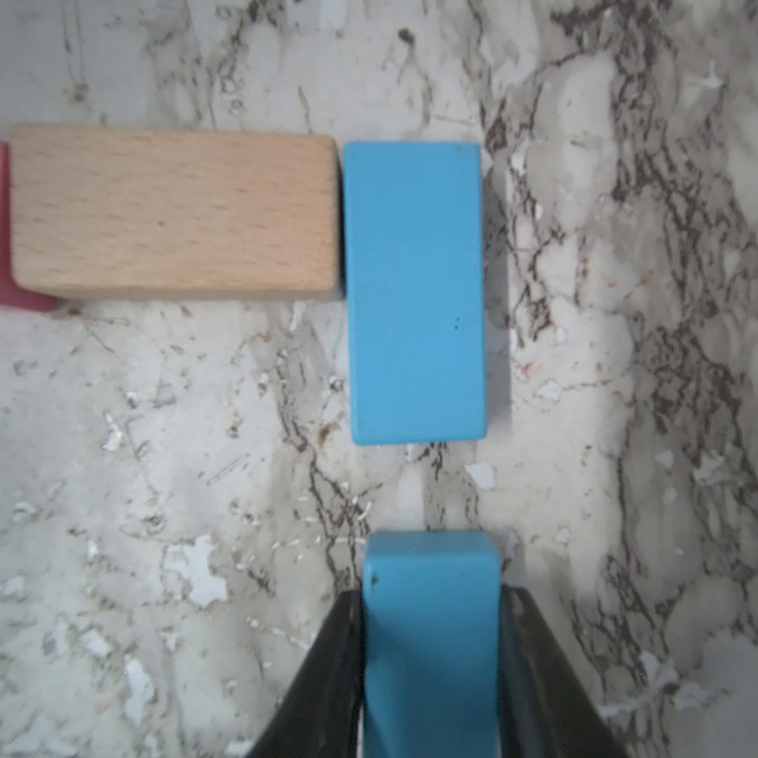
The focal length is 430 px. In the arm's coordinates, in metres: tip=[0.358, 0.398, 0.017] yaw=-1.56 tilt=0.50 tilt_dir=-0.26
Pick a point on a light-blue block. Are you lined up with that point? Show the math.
Light-blue block: pixel (429, 590)
Spot straight below the gripper: (425, 618)
Gap right in the picture: about -0.001 m
Gap up in the picture: about 0.010 m
Picture right, in the arm's axes = (cos(yaw), sin(yaw)) = (cos(-1.56), sin(-1.56)) = (0.011, -1.000)
Picture up, in the arm's axes = (-sin(yaw), cos(yaw)) = (1.000, 0.011)
Move = gap right * picture right + gap up * picture up = -0.001 * (0.011, -1.000) + 0.010 * (1.000, 0.011) = (0.010, 0.001) m
Goal = tip + move = (0.358, 0.398) + (0.010, 0.001) = (0.368, 0.399) m
Distance to move = sqrt(0.010^2 + 0.001^2) = 0.010 m
Lined up (within 0.02 m)? 0.010 < 0.02, so yes
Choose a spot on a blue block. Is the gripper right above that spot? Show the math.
Blue block: pixel (413, 187)
Spot straight below the gripper: (425, 618)
Gap right in the picture: about -0.004 m
Gap up in the picture: about 0.087 m
Picture right, in the arm's axes = (cos(yaw), sin(yaw)) = (cos(-1.56), sin(-1.56)) = (0.011, -1.000)
Picture up, in the arm's axes = (-sin(yaw), cos(yaw)) = (1.000, 0.011)
Move = gap right * picture right + gap up * picture up = -0.004 * (0.011, -1.000) + 0.087 * (1.000, 0.011) = (0.087, 0.005) m
Goal = tip + move = (0.358, 0.398) + (0.087, 0.005) = (0.445, 0.403) m
Distance to move = sqrt(0.087^2 + 0.005^2) = 0.087 m
Lined up (within 0.02 m)? 0.087 >= 0.02, so no
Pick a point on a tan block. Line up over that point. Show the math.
Tan block: pixel (151, 214)
Spot straight below the gripper: (425, 618)
Gap right in the picture: about -0.054 m
Gap up in the picture: about 0.080 m
Picture right, in the arm's axes = (cos(yaw), sin(yaw)) = (cos(-1.56), sin(-1.56)) = (0.011, -1.000)
Picture up, in the arm's axes = (-sin(yaw), cos(yaw)) = (1.000, 0.011)
Move = gap right * picture right + gap up * picture up = -0.054 * (0.011, -1.000) + 0.080 * (1.000, 0.011) = (0.079, 0.055) m
Goal = tip + move = (0.358, 0.398) + (0.079, 0.055) = (0.437, 0.453) m
Distance to move = sqrt(0.079^2 + 0.055^2) = 0.096 m
Lined up before moving (within 0.02 m)? 0.096 >= 0.02, so no
